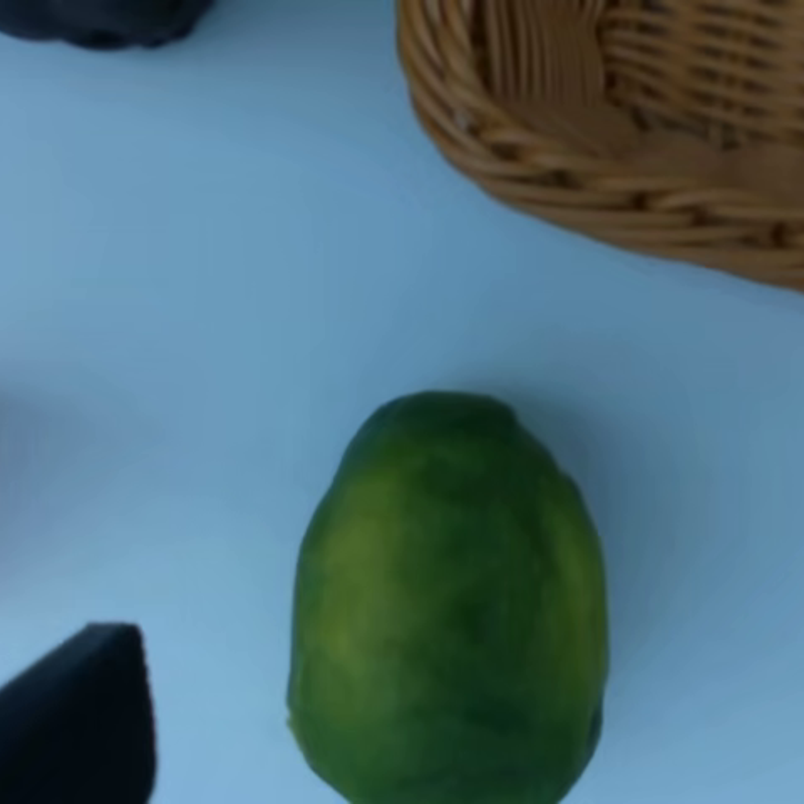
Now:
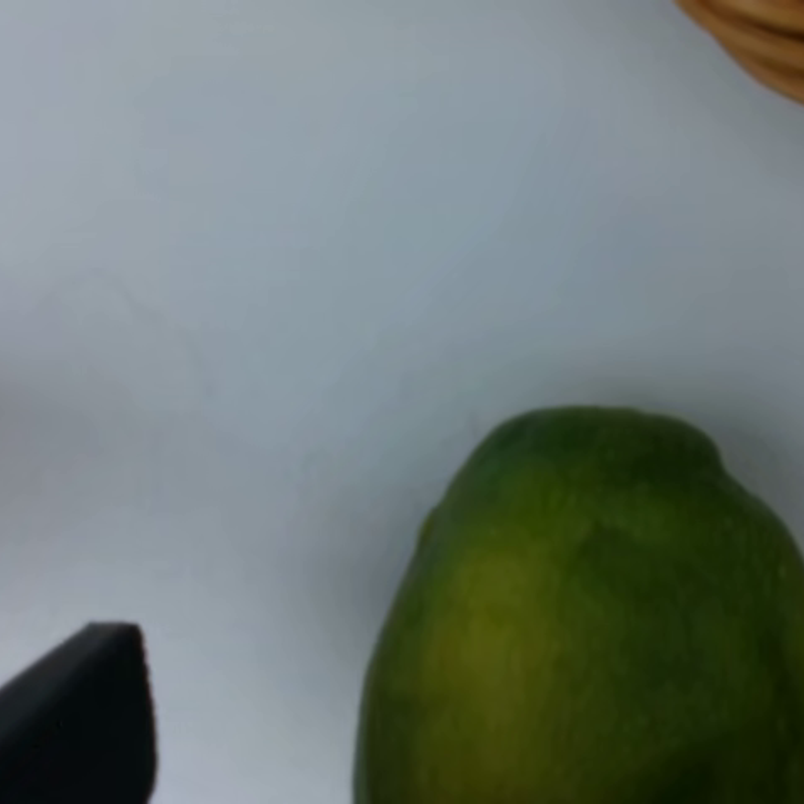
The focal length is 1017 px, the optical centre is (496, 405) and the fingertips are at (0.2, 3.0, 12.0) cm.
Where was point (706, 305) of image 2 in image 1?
[525, 328]
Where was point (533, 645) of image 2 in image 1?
[389, 527]
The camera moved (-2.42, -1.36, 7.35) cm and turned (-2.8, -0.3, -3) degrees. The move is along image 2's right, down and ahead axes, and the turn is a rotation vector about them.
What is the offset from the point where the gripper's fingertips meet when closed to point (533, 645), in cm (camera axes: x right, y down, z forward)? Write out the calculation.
Match in image 1: (389, 527)
Lens distortion: small
Without the rotation = (389, 527) rotated by (2.8, 0.3, 3) degrees = (390, 471)
Disparity in y = 471 - 645 = -174 px
Pixels from centre = 471 - 405 = 66 px
Depth = (focal length * move down - pixels from centre * move ahead) / disparity = (1017 * (-1.36) - 66 * 7.35) / (-174) = (-1383.12 - 485.1) / (-174) = -1868.22 / (-174) = 10.7 cm
Right of the camera = (x - centre x) * depth / focal length = (533 - 496) * 10.7 / 1017 = 0.4 cm
Down from the camera = (y - centre y) * depth / focal length = (645 - 405) * 10.7 / 1017 = 2.5 cm
Offset = (right, down, depth) - fingertips = (0.4, 2.5, 10.7) - (0.2, 3.0, 12.0) = (0.2, -0.5, -1.3) cm
Would closing now pinch that exact spot? yes
